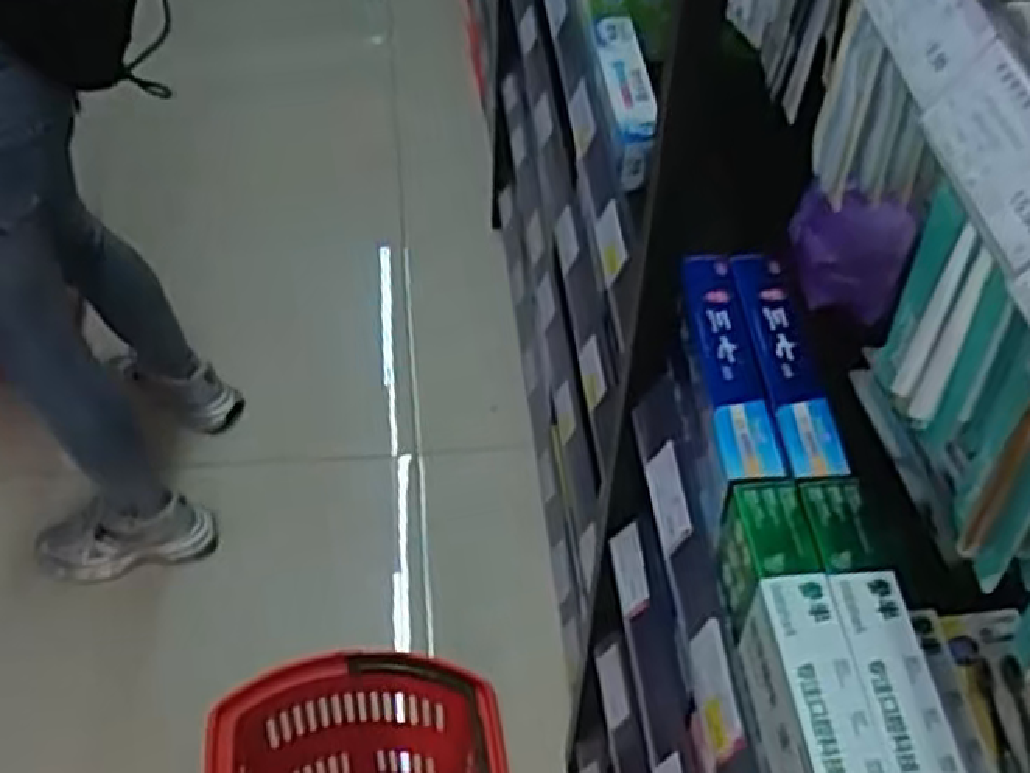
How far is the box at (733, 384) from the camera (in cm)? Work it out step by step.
Endpoints: (696, 255), (758, 481)
True size ≈ 17.5 cm
Size in the image = √((758 − 696)² + (481 − 255)²) = 234 px
Focal length ≈ 1160 px
Depth = focal length × true size / size in the image = 1160 × 17.5 / 234 = 86.8 cm
